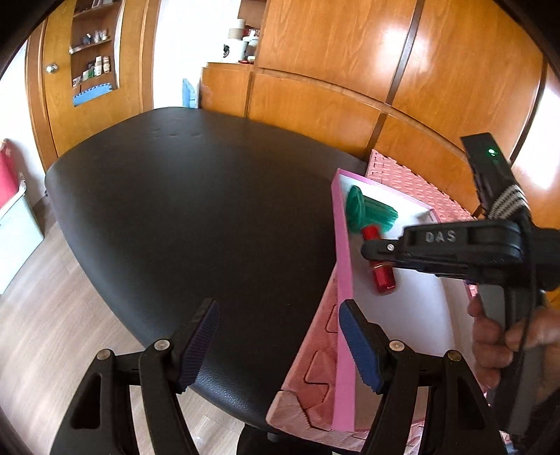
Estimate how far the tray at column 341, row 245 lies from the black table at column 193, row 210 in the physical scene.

0.194 m.

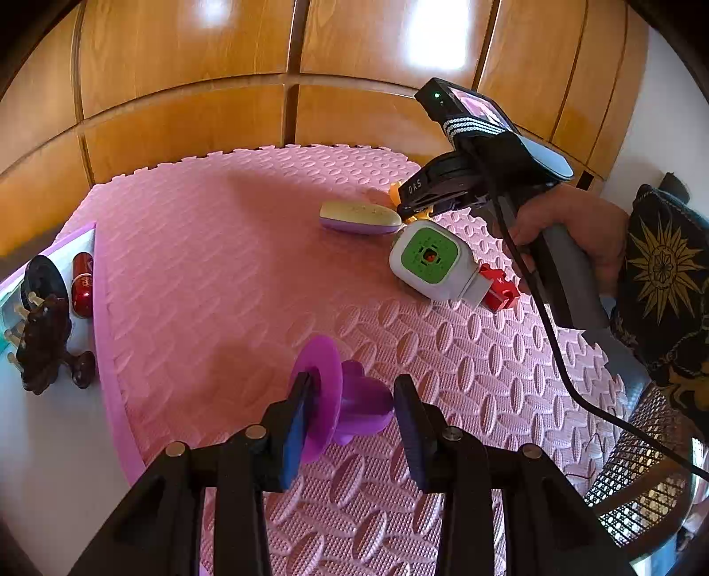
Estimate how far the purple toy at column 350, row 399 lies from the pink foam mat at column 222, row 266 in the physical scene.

0.151 m.

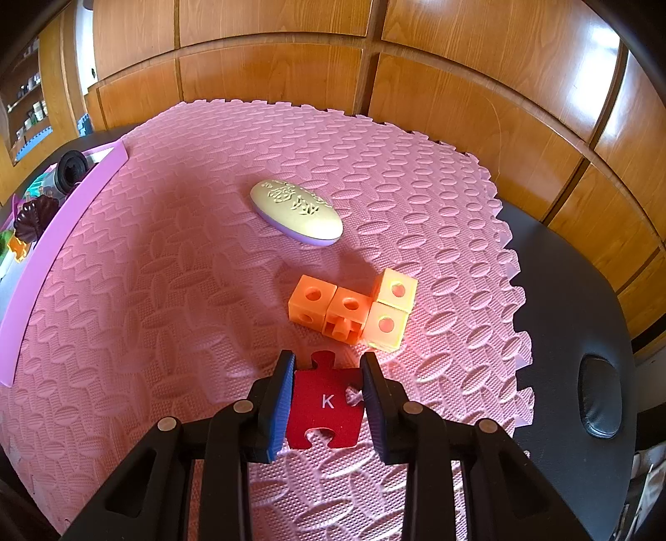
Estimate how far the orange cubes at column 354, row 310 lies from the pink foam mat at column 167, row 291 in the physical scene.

0.116 m.

